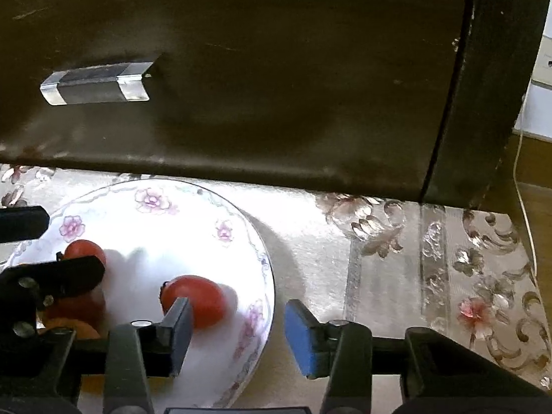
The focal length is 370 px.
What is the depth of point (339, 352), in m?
0.081
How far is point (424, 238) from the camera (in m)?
0.221
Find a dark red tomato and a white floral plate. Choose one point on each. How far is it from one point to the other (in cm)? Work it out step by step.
Dark red tomato: at (205, 295), depth ≈ 18.7 cm
White floral plate: at (158, 229), depth ≈ 24.4 cm
Gap in the image plane ≈ 4.9 cm
Depth gap = 24.4 - 18.7 = 5.7 cm
Total distance = sqrt(gap in the image plane^2 + depth gap^2) = sqrt(4.9^2 + 5.7^2) = 7.5 cm
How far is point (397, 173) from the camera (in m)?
0.228
